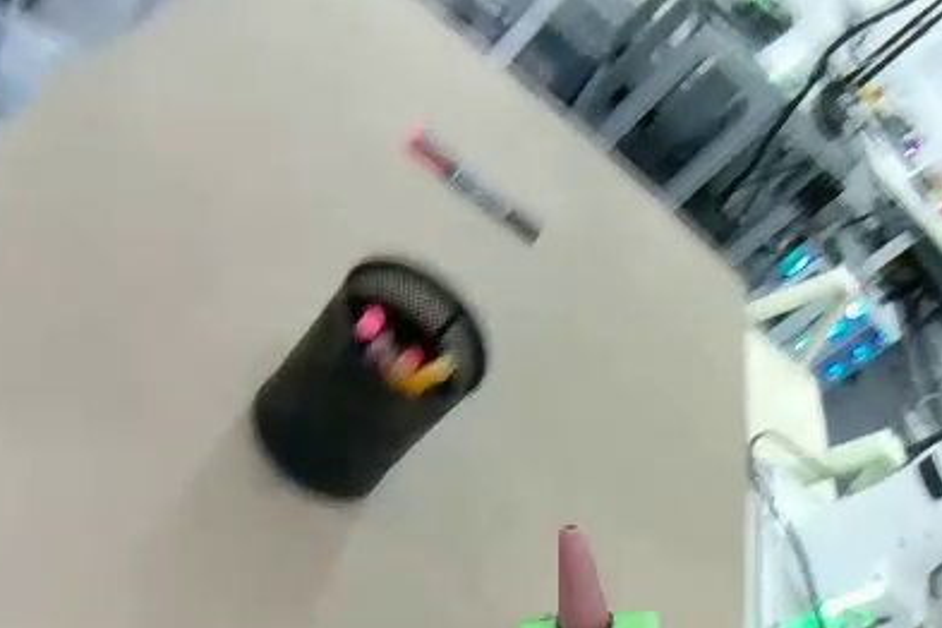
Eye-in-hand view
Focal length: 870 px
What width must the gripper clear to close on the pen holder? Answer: 72 millimetres.
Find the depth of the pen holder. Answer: 397 millimetres.
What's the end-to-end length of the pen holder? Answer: 122 millimetres.
